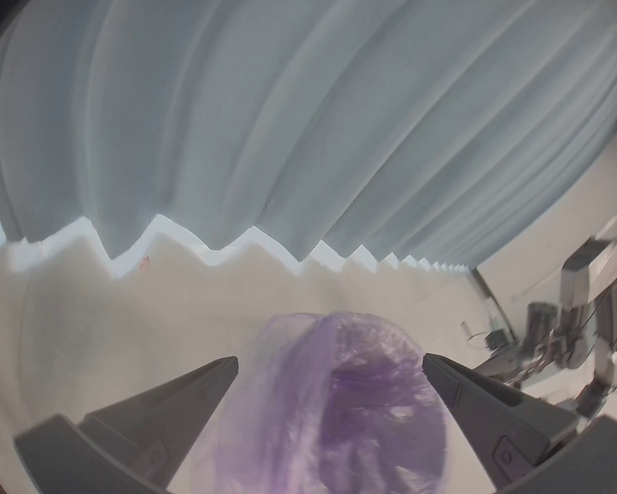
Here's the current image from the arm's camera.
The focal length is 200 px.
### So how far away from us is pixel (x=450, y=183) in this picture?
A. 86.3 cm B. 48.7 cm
B

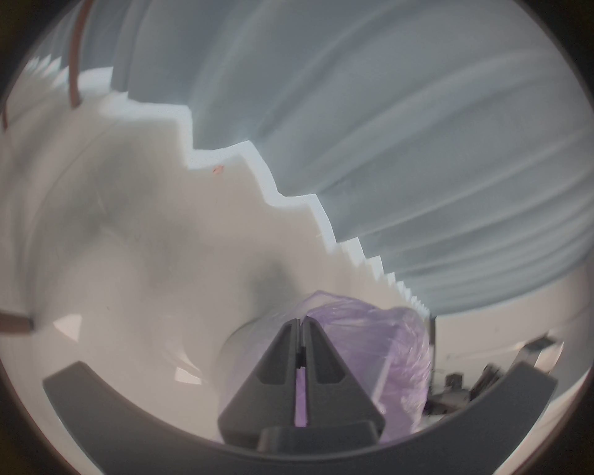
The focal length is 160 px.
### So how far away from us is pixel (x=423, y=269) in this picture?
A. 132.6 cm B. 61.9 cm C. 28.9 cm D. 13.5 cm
B

